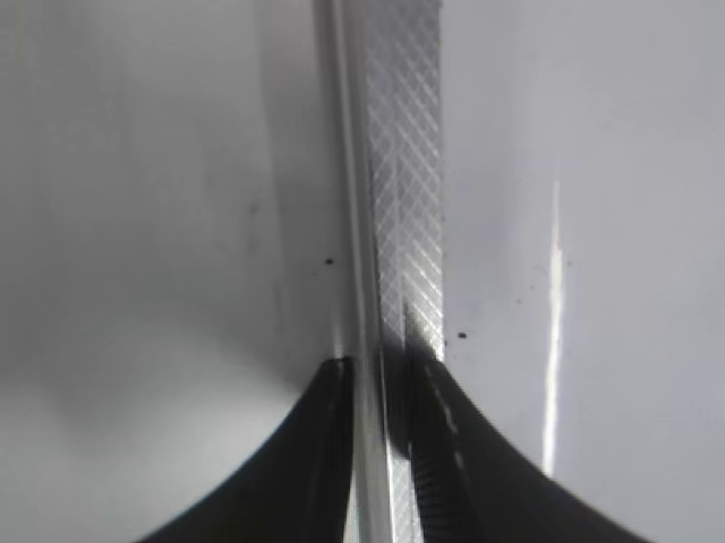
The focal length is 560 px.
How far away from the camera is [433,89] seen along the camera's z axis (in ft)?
0.359

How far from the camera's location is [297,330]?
120 mm

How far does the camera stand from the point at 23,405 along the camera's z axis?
0.107m

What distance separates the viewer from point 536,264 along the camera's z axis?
0.130 meters

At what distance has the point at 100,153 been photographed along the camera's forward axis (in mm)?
99

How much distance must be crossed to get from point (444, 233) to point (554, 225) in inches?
1.08

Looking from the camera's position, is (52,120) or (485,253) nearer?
(52,120)

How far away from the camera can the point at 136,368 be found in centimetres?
11.2

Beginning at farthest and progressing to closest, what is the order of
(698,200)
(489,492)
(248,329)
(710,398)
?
(710,398)
(698,200)
(248,329)
(489,492)

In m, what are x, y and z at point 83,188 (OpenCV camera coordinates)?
(-0.050, -0.012, 0.100)

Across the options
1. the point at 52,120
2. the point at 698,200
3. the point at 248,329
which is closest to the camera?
the point at 52,120

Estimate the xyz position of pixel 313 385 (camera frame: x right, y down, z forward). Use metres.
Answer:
(-0.009, 0.025, 0.104)

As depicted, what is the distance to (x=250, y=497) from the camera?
7.1cm

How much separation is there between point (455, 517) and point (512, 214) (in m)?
0.072

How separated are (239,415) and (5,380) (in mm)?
45

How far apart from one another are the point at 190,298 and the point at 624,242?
0.101 m

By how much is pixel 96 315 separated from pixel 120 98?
0.041m

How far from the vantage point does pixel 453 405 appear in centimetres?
9.6

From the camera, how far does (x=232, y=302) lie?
11.4 centimetres

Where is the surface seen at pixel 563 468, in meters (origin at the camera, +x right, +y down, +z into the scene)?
(0.055, 0.059, 0.153)

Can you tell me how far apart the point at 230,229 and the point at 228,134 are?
0.018 m

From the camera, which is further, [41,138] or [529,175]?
[529,175]

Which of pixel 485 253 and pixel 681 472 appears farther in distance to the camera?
pixel 681 472
